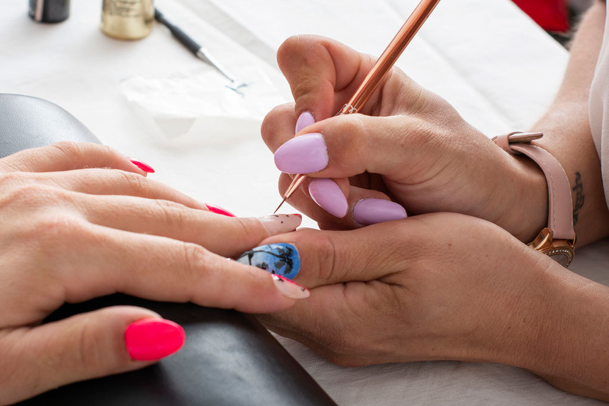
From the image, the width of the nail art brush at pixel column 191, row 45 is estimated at 6 mm.
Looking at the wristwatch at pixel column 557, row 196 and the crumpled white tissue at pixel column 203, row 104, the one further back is the crumpled white tissue.
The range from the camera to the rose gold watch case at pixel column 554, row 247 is 361 mm.
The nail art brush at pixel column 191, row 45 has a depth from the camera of 480 mm.
